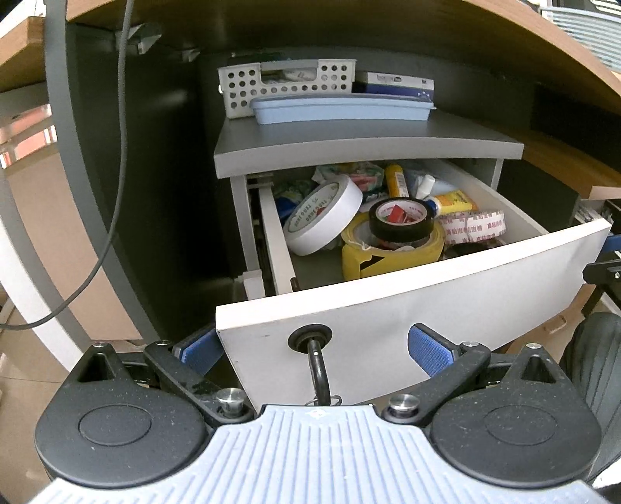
Operator: Depth reading at the point at (445, 63) (cm)?
Robot: 63.6
Operator: depth from camera for the point at (383, 114)
(in cm)
Robot: 33.4
Operator: How far away does the point at (361, 81) sit from the point where this was shot (cm)?
Robot: 39.8
Operator: What distance separates the point at (552, 192) from the camera (cm)?
Robot: 37.0
Operator: From where the camera sits, does the point at (466, 191) lie nearer than the point at (173, 309)? Reply YES or NO.
Robot: NO
